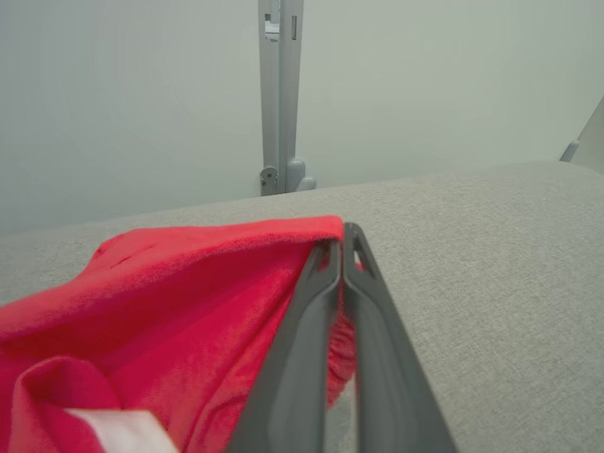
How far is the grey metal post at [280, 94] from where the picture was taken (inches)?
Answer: 21.8 in
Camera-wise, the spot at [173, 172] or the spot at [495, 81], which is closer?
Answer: The spot at [173, 172]
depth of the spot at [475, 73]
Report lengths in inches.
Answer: 25.7 in
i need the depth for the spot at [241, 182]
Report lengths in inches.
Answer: 24.9 in
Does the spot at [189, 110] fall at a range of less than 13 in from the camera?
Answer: Nope
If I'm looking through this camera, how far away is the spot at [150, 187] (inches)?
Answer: 22.4 in
